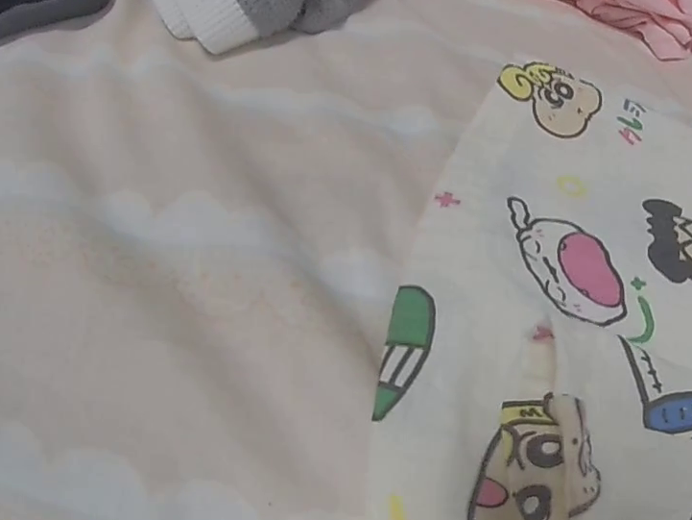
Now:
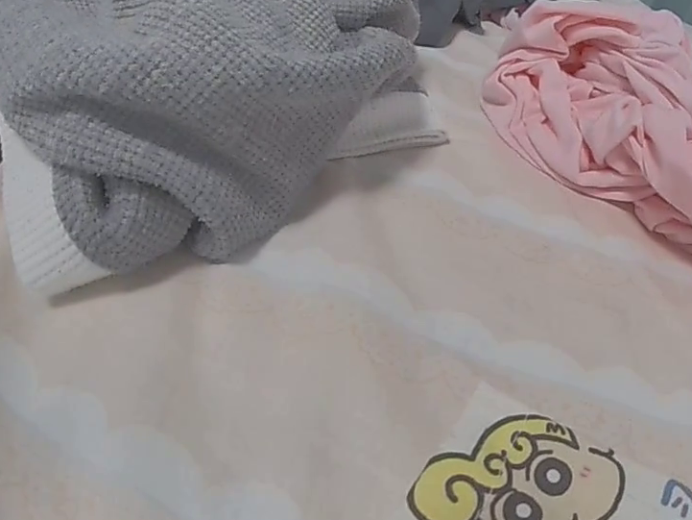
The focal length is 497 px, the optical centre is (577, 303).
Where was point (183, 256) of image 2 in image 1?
[293, 31]
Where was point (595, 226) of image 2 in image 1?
[552, 10]
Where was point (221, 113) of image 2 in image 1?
out of view
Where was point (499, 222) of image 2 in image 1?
[489, 7]
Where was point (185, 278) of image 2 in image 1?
[302, 39]
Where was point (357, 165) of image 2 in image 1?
out of view
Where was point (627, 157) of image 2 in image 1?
out of view
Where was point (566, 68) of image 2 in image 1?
out of view
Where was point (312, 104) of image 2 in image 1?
out of view
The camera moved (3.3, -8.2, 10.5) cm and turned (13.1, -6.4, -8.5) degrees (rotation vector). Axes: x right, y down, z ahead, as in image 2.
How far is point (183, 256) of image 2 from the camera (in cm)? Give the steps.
Same point in image 1: (293, 31)
Lens distortion: too large to triangulate
Depth ≈ 13.3 cm
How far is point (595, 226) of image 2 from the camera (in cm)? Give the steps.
Same point in image 1: (552, 10)
Lens distortion: too large to triangulate
Depth ≈ 22.5 cm
